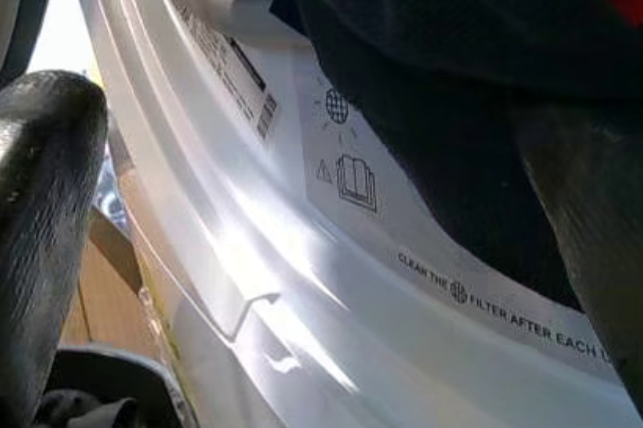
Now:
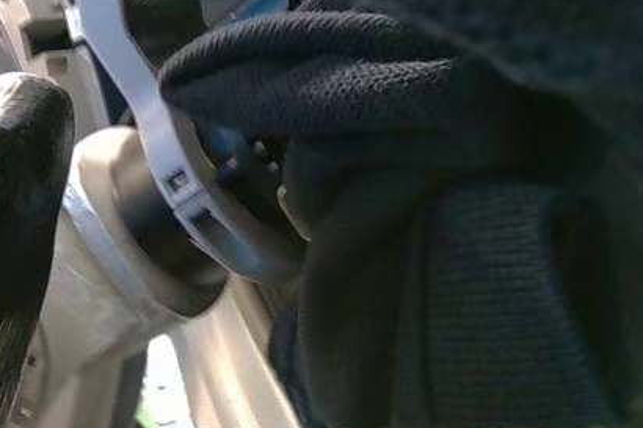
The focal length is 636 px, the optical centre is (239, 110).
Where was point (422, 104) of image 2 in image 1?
moved
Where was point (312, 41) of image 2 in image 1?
moved
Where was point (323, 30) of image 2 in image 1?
moved
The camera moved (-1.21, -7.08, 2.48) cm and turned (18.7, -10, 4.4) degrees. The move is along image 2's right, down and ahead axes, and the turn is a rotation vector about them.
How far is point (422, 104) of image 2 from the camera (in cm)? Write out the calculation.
Match in image 1: it moved, so can't triangulate
Depth ≈ 7.4 cm
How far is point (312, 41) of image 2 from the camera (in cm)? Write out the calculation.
Match in image 1: it moved, so can't triangulate
Depth ≈ 8.7 cm
